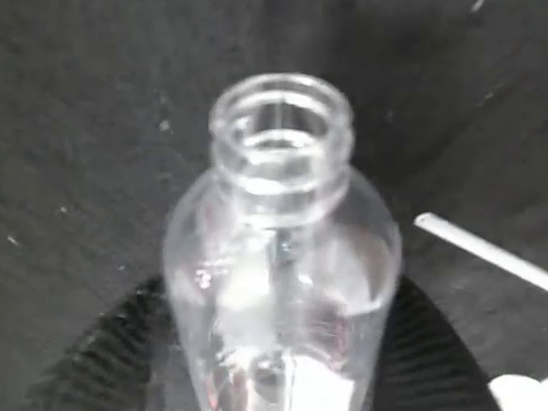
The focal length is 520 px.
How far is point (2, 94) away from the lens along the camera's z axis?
104 millimetres

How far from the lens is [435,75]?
0.097 m

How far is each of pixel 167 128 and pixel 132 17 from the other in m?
0.024

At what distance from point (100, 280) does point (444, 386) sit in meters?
0.096

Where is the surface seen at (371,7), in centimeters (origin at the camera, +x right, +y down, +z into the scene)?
(1.6, -3.3, 8.9)

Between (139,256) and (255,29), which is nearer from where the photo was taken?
(255,29)

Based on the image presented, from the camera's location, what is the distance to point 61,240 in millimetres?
134

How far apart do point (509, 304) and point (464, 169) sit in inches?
2.11

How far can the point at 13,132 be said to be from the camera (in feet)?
0.362

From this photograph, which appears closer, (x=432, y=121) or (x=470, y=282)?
(x=432, y=121)

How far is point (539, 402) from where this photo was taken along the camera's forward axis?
0.560ft

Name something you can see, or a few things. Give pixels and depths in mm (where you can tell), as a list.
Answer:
- table (12, 60): 98 mm
- uncapped bottle (281, 222)

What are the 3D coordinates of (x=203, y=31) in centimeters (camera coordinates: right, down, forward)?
(-1.3, -3.1, 9.3)

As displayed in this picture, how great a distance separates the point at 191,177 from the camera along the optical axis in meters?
0.118

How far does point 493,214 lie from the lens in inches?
4.80

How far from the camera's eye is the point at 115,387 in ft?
0.302

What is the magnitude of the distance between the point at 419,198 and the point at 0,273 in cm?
11.5

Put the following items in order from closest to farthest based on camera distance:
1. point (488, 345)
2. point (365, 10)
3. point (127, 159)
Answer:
point (365, 10) → point (127, 159) → point (488, 345)
